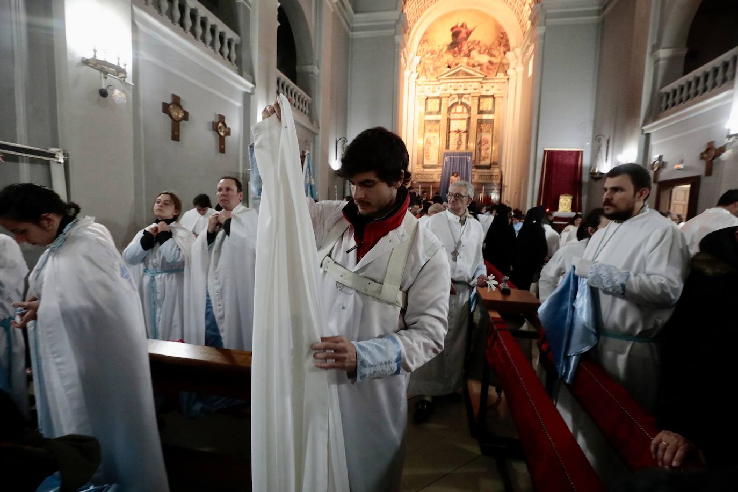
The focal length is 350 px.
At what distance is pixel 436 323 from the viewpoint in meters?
1.23

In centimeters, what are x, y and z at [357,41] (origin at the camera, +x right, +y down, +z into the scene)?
(-39, -726, 1253)

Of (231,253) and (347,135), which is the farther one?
(347,135)

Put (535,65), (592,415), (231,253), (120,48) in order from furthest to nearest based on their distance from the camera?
(535,65) > (120,48) > (231,253) > (592,415)

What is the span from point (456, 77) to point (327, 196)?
31.8 feet

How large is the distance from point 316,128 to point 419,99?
8.73 metres

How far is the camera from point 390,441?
1.34 meters

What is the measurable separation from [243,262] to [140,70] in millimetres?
3033

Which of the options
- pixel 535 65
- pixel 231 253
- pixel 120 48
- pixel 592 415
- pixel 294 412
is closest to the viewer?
pixel 294 412

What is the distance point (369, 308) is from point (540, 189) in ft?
38.6

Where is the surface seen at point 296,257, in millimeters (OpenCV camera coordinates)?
(-223, 35, 1081)

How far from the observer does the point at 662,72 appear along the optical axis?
7.92 m

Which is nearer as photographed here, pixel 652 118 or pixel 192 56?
pixel 192 56

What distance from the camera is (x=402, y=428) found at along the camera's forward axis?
1399 mm

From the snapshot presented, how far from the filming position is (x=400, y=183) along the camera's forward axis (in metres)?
1.29

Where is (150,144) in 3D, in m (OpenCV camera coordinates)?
(-2.72, -1.27, 4.40)

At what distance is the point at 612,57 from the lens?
33.3 feet

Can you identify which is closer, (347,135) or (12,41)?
(12,41)

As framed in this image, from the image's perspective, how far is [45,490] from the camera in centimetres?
137

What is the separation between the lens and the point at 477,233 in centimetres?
344

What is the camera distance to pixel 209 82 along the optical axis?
5375mm

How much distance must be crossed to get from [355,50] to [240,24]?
24.2 feet

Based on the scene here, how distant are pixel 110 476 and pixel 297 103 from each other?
8.49 meters
